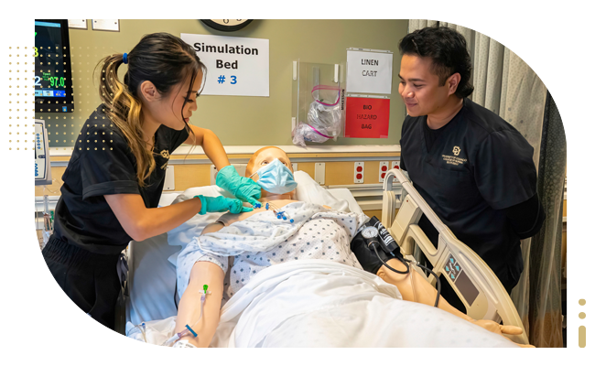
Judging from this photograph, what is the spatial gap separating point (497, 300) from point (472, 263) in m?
0.13

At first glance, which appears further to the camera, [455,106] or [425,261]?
[425,261]

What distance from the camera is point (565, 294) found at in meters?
1.93

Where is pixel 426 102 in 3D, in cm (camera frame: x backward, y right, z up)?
(-135, 49, 30)

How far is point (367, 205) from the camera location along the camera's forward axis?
2355 millimetres

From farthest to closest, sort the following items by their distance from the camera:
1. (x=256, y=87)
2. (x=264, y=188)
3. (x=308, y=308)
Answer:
(x=256, y=87) → (x=264, y=188) → (x=308, y=308)

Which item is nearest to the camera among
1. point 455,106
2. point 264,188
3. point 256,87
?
point 455,106

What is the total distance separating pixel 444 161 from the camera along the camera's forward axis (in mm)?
1418

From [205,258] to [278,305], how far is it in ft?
1.15

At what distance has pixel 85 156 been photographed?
101cm

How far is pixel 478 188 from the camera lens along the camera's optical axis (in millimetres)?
1341

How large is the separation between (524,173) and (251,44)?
1541 millimetres

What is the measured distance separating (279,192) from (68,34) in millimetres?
1274

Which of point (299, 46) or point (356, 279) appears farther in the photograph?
point (299, 46)

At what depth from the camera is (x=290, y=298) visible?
3.44ft

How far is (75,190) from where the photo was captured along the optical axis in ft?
3.57

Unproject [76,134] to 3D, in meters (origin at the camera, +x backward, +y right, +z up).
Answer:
(-1.88, -1.16, 0.26)

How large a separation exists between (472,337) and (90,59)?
2.07 metres

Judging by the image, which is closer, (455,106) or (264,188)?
(455,106)

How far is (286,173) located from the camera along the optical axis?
1.68 m

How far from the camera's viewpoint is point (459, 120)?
4.60 feet

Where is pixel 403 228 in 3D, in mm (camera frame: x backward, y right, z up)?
(-1523, 451, -193)

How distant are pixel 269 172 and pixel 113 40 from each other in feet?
3.65
